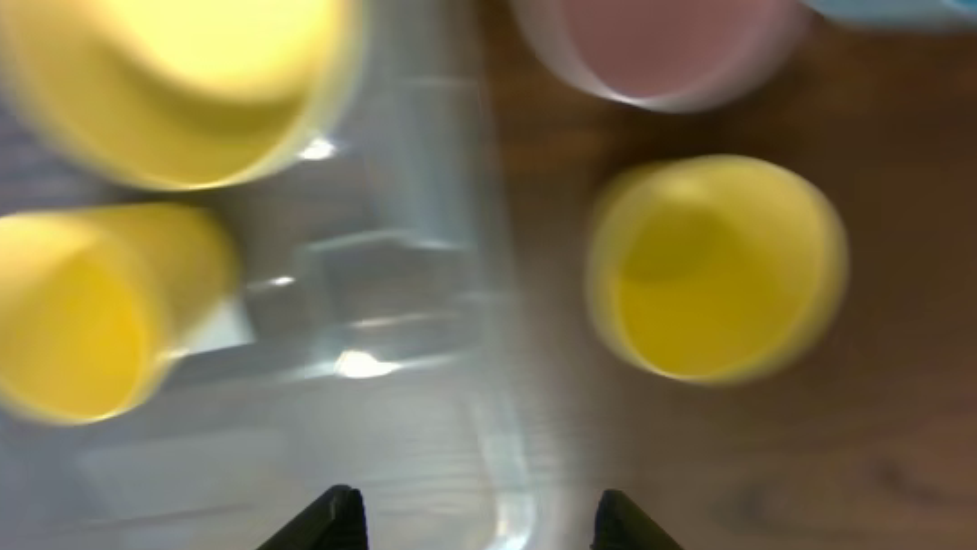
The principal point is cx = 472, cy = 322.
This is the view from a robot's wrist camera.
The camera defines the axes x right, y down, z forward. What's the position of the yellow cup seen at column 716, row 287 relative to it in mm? (96, -14, 230)
